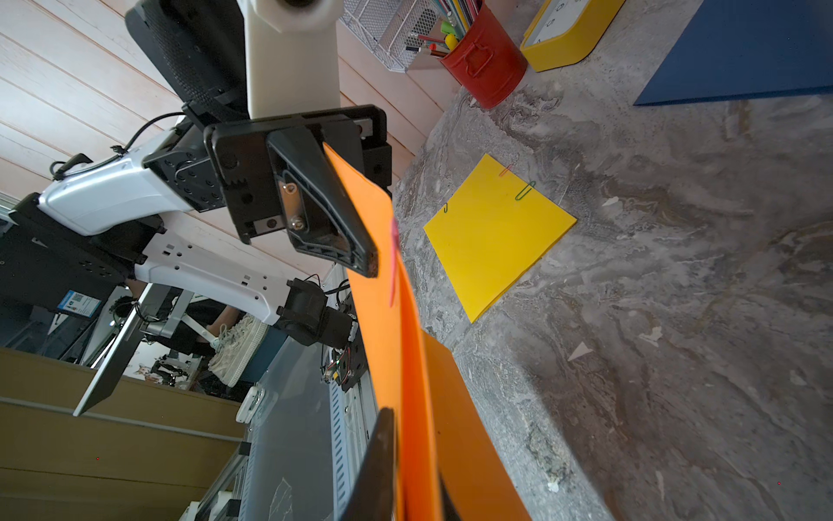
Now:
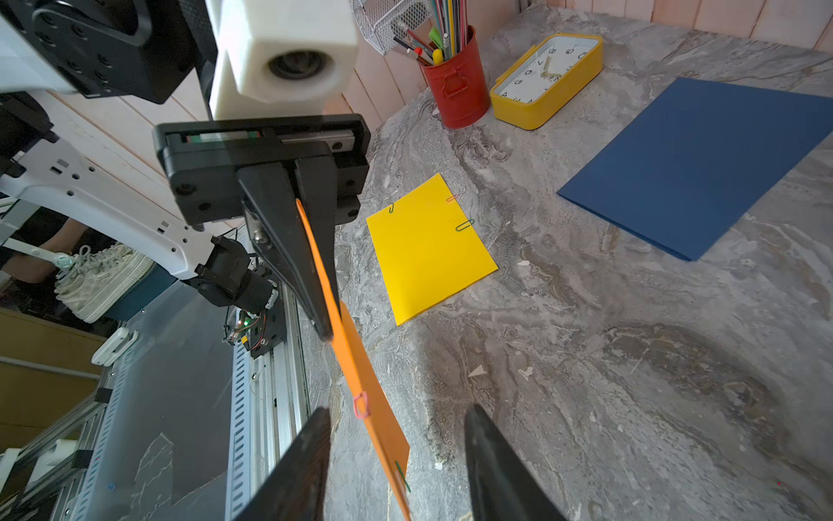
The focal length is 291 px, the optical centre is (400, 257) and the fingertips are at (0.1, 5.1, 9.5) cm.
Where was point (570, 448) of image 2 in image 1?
[768, 436]
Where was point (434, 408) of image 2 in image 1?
[532, 410]
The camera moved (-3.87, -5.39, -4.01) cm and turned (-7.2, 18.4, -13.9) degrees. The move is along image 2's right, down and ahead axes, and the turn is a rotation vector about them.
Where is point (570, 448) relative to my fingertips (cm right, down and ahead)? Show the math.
Match in image 1: (768, 436)
Lens distortion: small, but non-square pixels can throw off triangulation
Depth ≈ 25.2 cm
Right of the camera ≈ 14.8 cm
Down from the camera ≈ 15.5 cm
From the fingertips = (right, down, depth) − fingertips = (14.8, 15.5, 25.2) − (0.1, 5.1, 9.5) = (14.7, 10.4, 15.7) cm
Between the fingers? no
